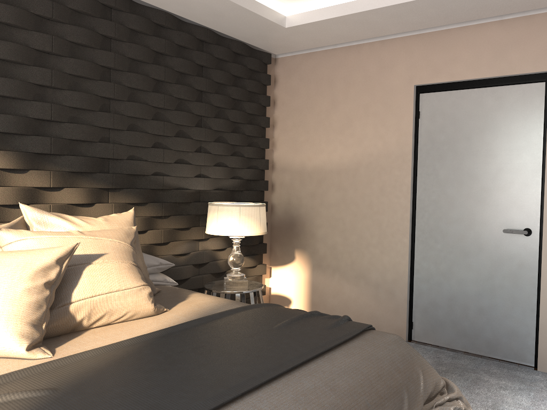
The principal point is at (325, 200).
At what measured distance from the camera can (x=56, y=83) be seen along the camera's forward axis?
280cm

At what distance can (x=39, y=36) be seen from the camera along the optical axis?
2.71m

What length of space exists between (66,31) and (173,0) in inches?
28.9

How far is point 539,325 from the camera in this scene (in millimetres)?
3291

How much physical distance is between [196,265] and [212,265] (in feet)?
0.48

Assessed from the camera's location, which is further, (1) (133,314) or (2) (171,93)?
(2) (171,93)

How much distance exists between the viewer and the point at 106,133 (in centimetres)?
311

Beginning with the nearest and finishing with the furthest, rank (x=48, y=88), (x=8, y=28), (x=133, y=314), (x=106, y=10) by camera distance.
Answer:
1. (x=133, y=314)
2. (x=8, y=28)
3. (x=48, y=88)
4. (x=106, y=10)

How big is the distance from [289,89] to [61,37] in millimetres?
2094

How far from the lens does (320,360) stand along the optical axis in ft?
5.80

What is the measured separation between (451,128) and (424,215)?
72cm

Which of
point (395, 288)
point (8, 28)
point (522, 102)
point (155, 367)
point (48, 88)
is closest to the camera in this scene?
point (155, 367)

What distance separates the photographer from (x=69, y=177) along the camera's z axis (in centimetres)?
291

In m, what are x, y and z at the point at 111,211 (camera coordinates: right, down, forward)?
(-1.42, 0.08, 3.12)

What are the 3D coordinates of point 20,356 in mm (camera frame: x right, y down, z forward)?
(-1043, 536, 1608)

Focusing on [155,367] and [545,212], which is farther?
[545,212]

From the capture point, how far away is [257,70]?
14.1 ft

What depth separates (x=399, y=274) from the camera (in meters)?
3.88

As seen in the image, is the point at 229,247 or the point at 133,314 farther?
the point at 229,247

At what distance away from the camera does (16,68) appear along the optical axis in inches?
104

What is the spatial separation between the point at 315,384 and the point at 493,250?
7.65 feet

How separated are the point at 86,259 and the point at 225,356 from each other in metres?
0.81

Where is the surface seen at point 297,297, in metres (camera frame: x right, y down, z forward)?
(-0.26, 0.93, 4.48)
